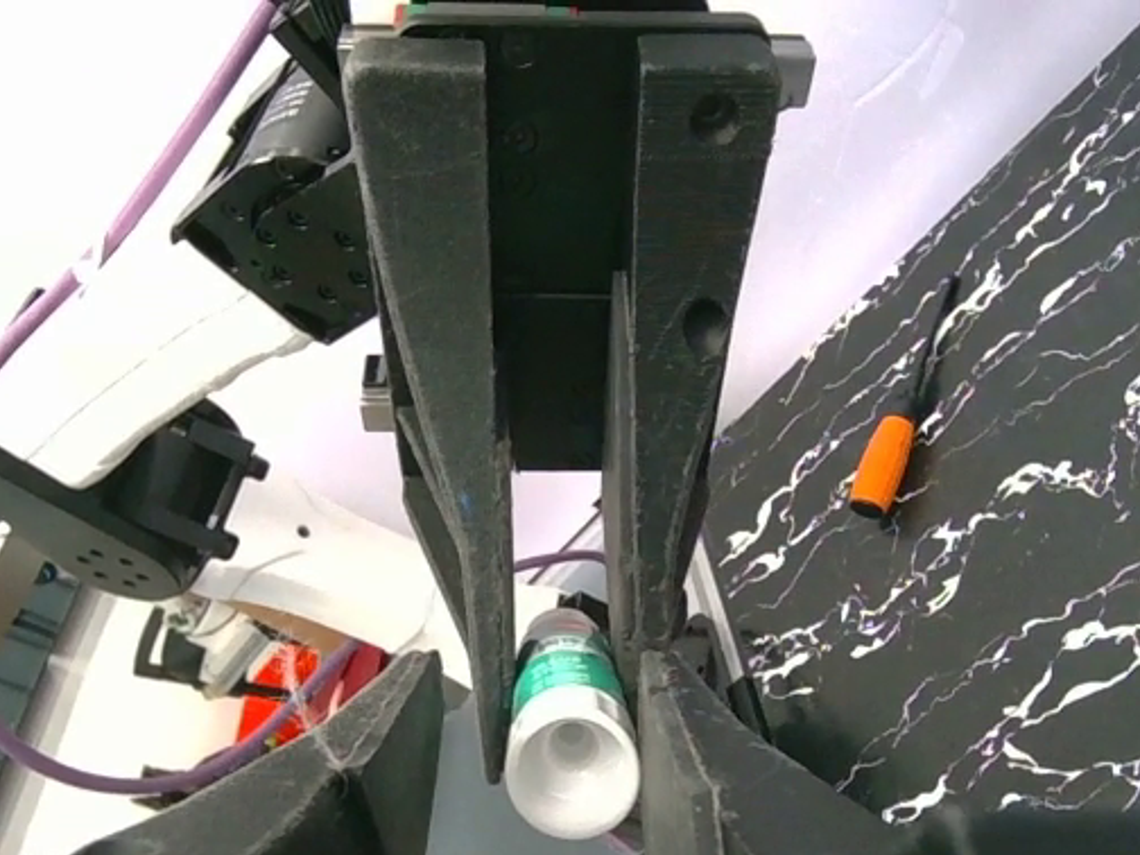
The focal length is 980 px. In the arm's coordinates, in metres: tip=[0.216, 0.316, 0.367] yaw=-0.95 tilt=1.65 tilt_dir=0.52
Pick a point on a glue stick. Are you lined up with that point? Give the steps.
Glue stick: at (573, 736)
Where the gripper would land if lowered vertically: below the image
Offset right in the image: about 0.002 m
Offset up in the image: about -0.010 m (as if seen from straight overhead; perspective puts the point's pixel above the landing spot)
Image right, in the arm's axes = (cos(yaw), sin(yaw)) = (cos(-0.95), sin(-0.95)) = (0.582, -0.813)
Image up, in the arm's axes = (-sin(yaw), cos(yaw)) = (0.813, 0.582)
Move = offset right * image right + offset up * image up = 0.002 * (0.582, -0.813) + (-0.010) * (0.813, 0.582) = (-0.007, -0.007) m
Target = tip + move = (0.216, 0.316) + (-0.007, -0.007) = (0.209, 0.309) m
Length of the move = sqrt((-0.007)^2 + (-0.007)^2) = 0.010 m
Lined up (within 0.02 m)? 0.010 < 0.02, so yes
